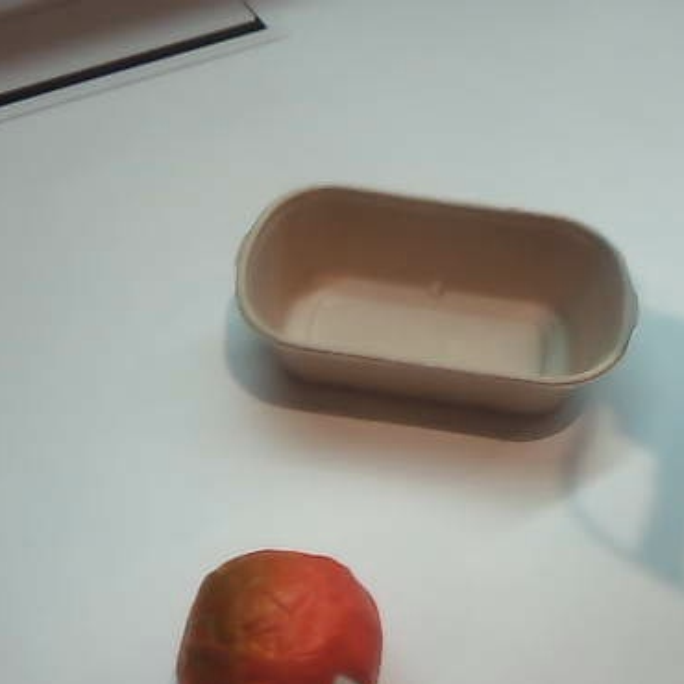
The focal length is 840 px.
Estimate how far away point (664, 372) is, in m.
0.440
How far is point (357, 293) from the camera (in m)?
0.460
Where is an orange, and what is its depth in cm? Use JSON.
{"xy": [280, 620], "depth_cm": 28.0}
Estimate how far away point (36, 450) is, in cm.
39.5
